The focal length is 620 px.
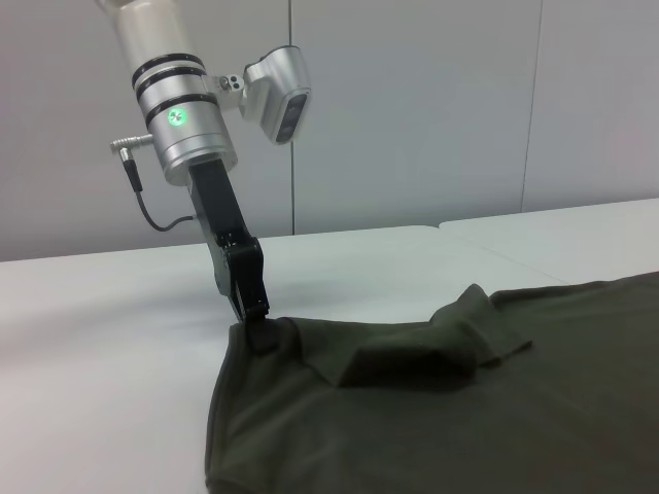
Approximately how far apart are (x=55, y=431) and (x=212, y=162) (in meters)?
0.22

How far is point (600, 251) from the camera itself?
0.79 m

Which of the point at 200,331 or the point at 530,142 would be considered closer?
the point at 200,331

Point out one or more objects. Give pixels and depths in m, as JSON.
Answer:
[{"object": "shirt", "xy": [432, 411], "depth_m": 0.407}]

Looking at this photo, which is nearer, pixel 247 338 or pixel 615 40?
pixel 247 338

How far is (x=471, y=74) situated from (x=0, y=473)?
786 mm

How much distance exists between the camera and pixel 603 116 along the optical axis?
101.5cm

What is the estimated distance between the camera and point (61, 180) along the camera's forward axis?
76.6 centimetres

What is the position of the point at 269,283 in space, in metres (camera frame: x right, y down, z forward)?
(-0.070, 0.037, 0.661)

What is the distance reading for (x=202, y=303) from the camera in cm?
60.6

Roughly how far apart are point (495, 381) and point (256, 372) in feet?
0.56

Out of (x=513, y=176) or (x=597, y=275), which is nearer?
(x=597, y=275)

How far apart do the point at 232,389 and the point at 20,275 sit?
0.37 m

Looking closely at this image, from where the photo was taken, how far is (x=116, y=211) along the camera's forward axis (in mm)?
799

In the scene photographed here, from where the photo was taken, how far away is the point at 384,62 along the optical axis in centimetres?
87.0

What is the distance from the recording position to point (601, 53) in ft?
3.21

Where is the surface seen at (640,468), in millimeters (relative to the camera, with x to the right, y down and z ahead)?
(172, 124, 355)

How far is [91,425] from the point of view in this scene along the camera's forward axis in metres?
0.40
